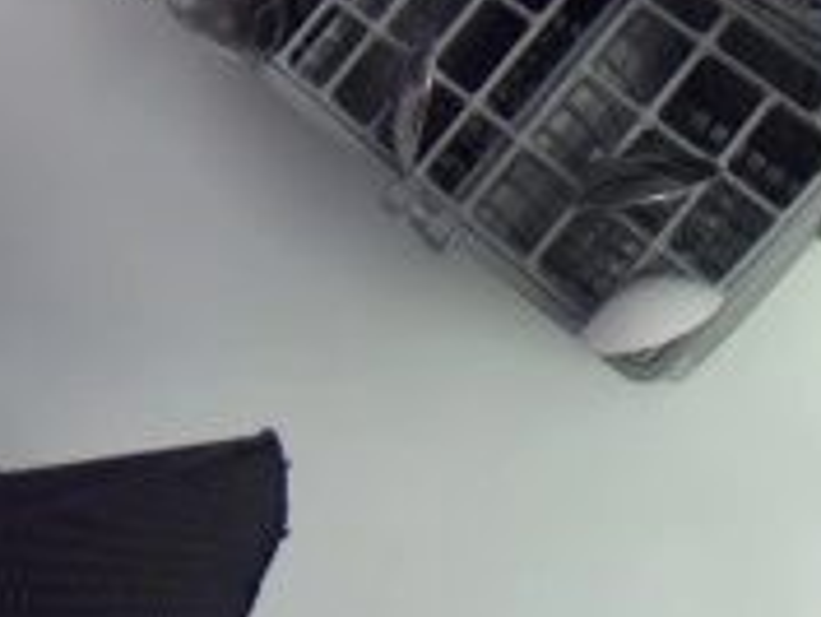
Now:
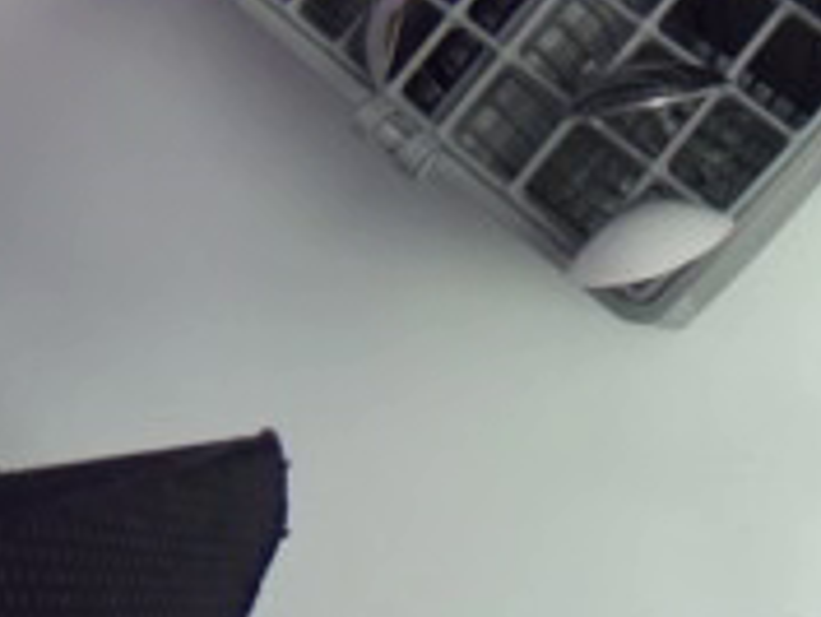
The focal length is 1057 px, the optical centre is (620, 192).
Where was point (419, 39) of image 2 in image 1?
[443, 125]
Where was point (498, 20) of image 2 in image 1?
[513, 108]
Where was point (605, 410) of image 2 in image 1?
[612, 455]
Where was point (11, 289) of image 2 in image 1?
[48, 340]
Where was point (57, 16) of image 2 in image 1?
[91, 80]
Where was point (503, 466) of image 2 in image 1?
[517, 507]
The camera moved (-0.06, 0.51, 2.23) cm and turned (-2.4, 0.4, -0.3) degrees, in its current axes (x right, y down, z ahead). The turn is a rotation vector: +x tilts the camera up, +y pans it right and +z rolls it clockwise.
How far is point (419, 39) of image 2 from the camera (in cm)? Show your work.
Same point in image 1: (443, 125)
Lens distortion: small
With the camera's turn undone = (443, 125) rotated by (2.4, -0.4, 0.3) degrees = (435, 79)
Disparity in y = 79 - 39 = 40 px
Pixels from centre = 79 - 192 = -113 px
Depth = (focal length * move down - pixels from centre * move ahead) / disparity = (1057 * 0.51 - (-113) * 2.23) / 40 = (539.07 - (-251.99)) / 40 = 791.06 / 40 = 19.8 cm
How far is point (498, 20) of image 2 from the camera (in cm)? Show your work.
Same point in image 1: (513, 108)
Lens distortion: small
With the camera's turn undone = (513, 108) rotated by (2.4, -0.4, 0.3) degrees = (506, 63)
Disparity in y = 63 - 20 = 43 px
Pixels from centre = 63 - 192 = -129 px
Depth = (focal length * move down - pixels from centre * move ahead) / disparity = (1057 * 0.51 - (-129) * 2.23) / 43 = (539.07 - (-287.67)) / 43 = 826.74 / 43 = 19.2 cm
